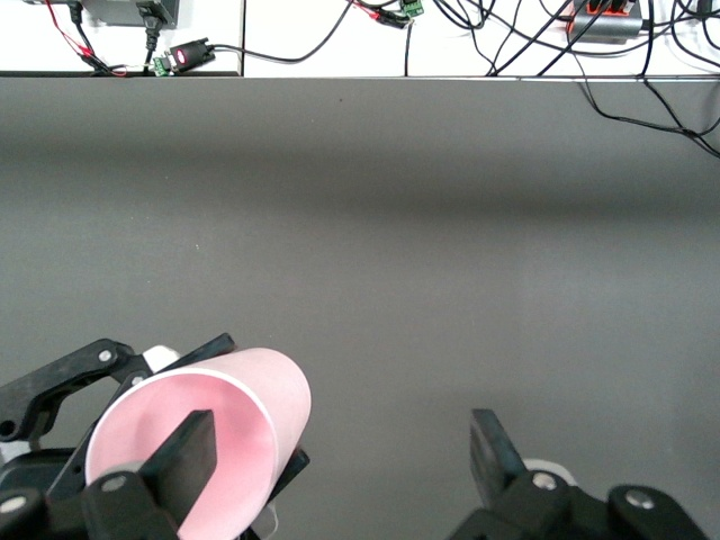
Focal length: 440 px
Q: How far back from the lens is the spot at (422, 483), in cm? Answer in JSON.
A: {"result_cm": 57.9}
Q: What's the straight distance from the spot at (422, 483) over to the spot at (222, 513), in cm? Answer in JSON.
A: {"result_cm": 46.6}
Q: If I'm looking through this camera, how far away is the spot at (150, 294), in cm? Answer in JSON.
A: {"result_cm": 60.2}
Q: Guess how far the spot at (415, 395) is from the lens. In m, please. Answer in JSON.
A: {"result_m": 0.586}
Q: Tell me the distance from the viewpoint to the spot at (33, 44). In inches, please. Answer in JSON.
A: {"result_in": 24.6}
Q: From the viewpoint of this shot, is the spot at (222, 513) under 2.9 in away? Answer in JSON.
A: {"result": false}
